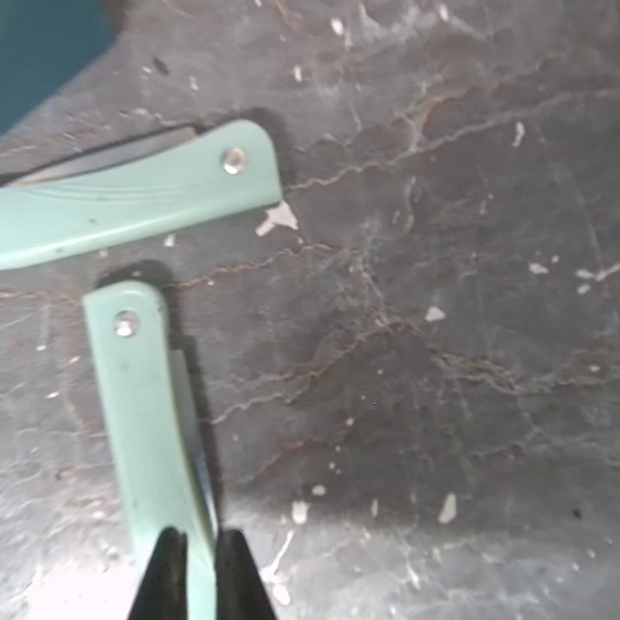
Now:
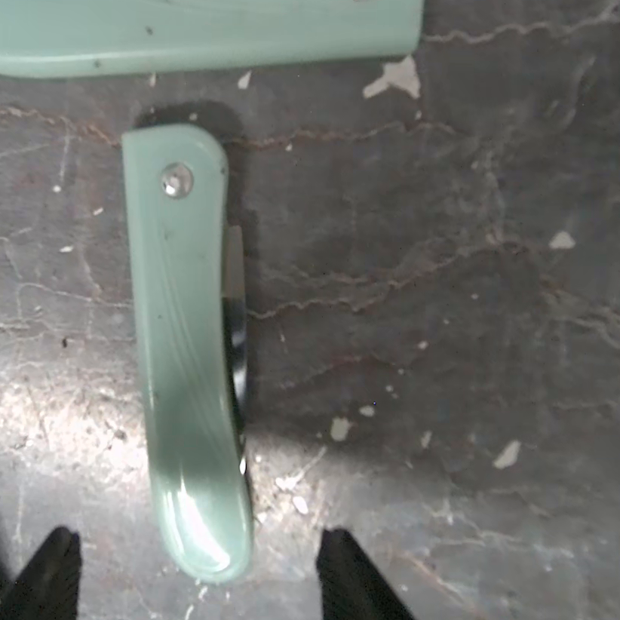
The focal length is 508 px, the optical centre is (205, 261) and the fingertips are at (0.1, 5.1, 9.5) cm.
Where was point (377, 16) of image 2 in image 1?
[249, 181]
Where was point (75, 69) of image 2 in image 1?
[44, 257]
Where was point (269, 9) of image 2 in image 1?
[173, 191]
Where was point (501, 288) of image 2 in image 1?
[399, 361]
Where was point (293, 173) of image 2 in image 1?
[217, 301]
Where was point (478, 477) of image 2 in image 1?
[429, 536]
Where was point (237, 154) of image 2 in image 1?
[173, 295]
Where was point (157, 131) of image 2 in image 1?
[107, 289]
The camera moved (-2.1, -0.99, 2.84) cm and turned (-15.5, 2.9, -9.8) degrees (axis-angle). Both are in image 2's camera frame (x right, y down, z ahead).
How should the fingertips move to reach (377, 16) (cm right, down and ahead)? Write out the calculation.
In image 1: (249, 181)
Lens distortion: small
Corrected for the turn = (249, 181) rotated by (15.5, -2.9, 9.8) degrees = (252, 39)
Shift in x = 252 − 377 = -125 px
Pixels from centre = 252 − 205 = 47 px
Depth = (focal length × move right − pixels from centre × move ahead) ÷ shift = (508 × (-2.1) − 47 × 2.84) ÷ (-125) = (-1066.8 − 133.48) ÷ (-125) = -1200.28 ÷ (-125) = 9.6 cm
Right of the camera ≈ 3.3 cm
Down from the camera ≈ -4.3 cm
From the fingertips = (right, down, depth) − fingertips = (3.3, -4.3, 9.6) − (0.1, 5.1, 9.5) = (3.2, -9.4, 0.1) cm
Between the fingers? no
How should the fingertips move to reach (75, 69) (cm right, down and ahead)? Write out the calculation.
In image 1: (44, 257)
Lens distortion: small
Corrected for the turn = (44, 257) rotated by (15.5, -2.9, 9.8) degrees = (22, 83)
Shift in x = 22 − 75 = -53 px
Pixels from centre = 22 − 205 = -183 px
Depth = (focal length × move right − pixels from centre × move ahead) ÷ shift = (508 × (-2.1) − (-183) × 2.84) ÷ (-53) = (-1066.8 − (-519.72)) ÷ (-53) = -547.08 ÷ (-53) = 10.3 cm
Right of the camera ≈ -2.7 cm
Down from the camera ≈ -3.7 cm
From the fingertips = (right, down, depth) − fingertips = (-2.7, -3.7, 10.3) − (0.1, 5.1, 9.5) = (-2.8, -8.8, 0.8) cm
Between the fingers? no
